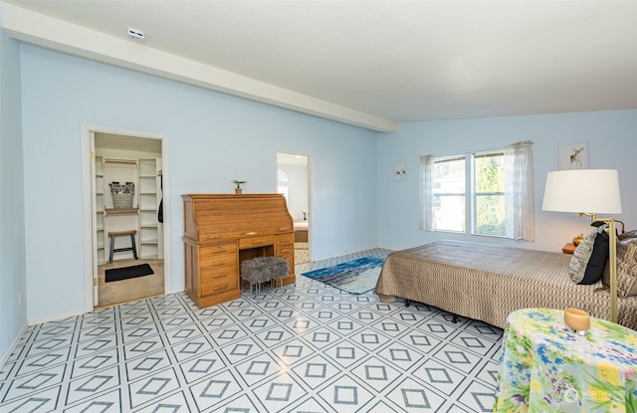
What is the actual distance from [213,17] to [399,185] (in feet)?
15.6

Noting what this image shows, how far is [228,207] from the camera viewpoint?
3.52m

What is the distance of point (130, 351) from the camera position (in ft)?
7.38

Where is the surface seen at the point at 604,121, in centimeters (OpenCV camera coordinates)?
(396, -117, 383)

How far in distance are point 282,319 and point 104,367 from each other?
145 cm

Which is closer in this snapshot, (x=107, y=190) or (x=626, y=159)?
(x=626, y=159)

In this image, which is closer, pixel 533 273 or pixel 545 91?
pixel 533 273

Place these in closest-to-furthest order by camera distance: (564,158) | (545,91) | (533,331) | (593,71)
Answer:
(533,331)
(593,71)
(545,91)
(564,158)

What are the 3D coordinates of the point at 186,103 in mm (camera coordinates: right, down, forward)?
(-1725, -1341, 3617)

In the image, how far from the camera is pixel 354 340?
240 cm

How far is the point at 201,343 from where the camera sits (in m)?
2.38

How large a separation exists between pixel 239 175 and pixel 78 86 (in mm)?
1998

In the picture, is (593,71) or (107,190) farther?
(107,190)

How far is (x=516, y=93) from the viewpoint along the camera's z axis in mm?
3516

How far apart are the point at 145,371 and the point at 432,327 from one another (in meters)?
2.42

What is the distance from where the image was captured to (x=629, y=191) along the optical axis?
371 centimetres

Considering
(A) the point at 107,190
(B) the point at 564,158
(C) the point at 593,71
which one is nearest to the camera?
(C) the point at 593,71

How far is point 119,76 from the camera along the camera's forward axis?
3.12 m

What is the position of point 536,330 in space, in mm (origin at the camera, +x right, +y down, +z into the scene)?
(1078, 614, 1364)

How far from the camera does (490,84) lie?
3311mm

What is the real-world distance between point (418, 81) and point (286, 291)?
10.4 ft

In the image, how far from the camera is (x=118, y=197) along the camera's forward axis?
540cm

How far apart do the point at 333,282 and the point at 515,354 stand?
2730 mm
